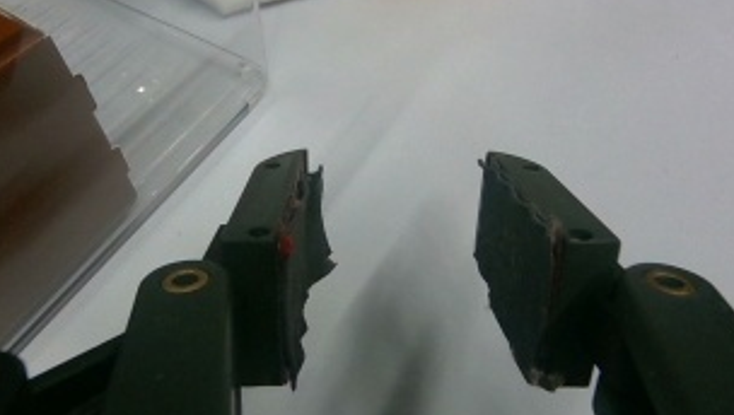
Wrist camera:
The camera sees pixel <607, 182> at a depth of 153 mm.
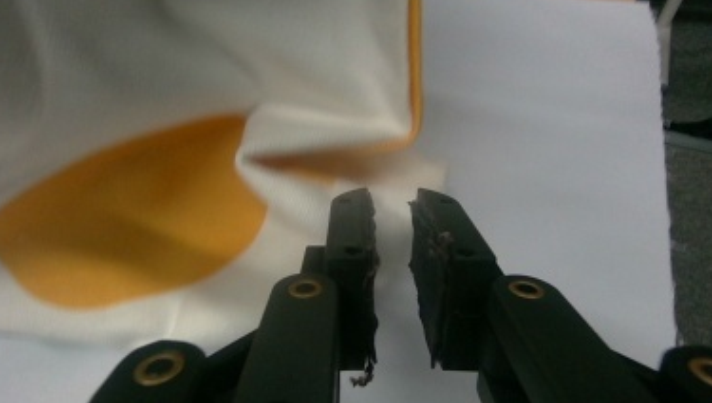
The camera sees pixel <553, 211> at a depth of 189 mm.
